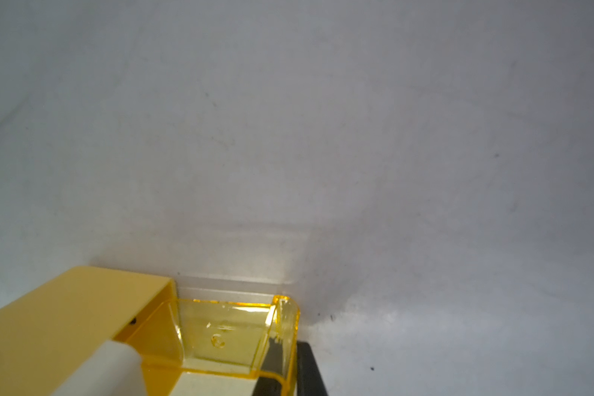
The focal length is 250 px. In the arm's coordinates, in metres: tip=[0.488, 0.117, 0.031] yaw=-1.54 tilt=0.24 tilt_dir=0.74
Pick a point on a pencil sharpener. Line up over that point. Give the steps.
Pencil sharpener: at (35, 341)
Where the gripper would land: (295, 334)
Gap right in the picture ≈ -0.074 m
Gap up in the picture ≈ 0.018 m, after correcting for the viewing angle (in raw pixels, the point is below the landing spot)
Picture right, in the arm's axes = (cos(yaw), sin(yaw)) = (cos(-1.54), sin(-1.54)) = (0.031, -1.000)
Picture up, in the arm's axes = (-sin(yaw), cos(yaw)) = (1.000, 0.031)
Move = gap right * picture right + gap up * picture up = -0.074 * (0.031, -1.000) + 0.018 * (1.000, 0.031) = (0.016, 0.075) m
New position = tip + move = (0.488, 0.117) + (0.016, 0.075) = (0.504, 0.192) m
Length of the move = sqrt(0.016^2 + 0.075^2) = 0.077 m
Lined up already (within 0.02 m)? 0.077 >= 0.02, so no
